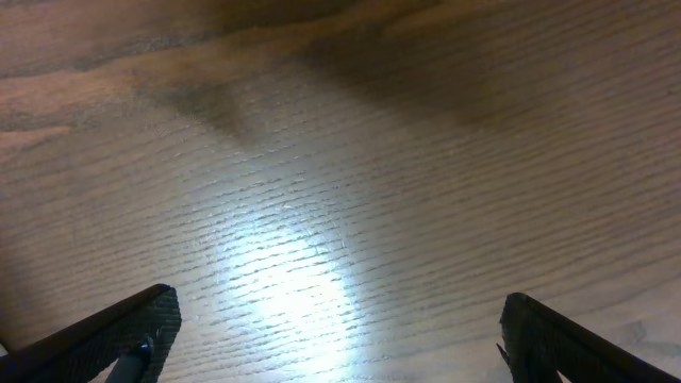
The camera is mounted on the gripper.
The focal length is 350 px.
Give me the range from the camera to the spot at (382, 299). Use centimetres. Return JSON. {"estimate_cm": 17.6}
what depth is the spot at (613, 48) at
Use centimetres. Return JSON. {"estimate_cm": 14.6}
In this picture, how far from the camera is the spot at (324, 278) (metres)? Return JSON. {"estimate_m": 0.171}
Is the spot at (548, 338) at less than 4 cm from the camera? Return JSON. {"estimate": false}
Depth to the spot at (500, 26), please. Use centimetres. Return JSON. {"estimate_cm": 14.1}
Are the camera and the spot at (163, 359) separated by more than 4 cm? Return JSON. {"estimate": true}
